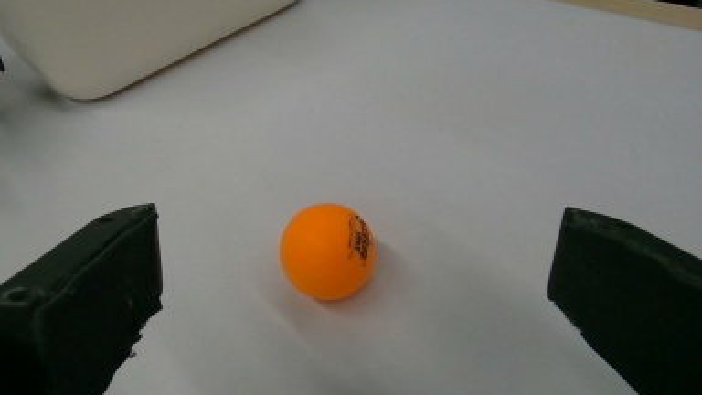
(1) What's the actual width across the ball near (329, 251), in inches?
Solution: 1.5 in
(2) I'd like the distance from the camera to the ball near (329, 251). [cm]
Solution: 15.1 cm
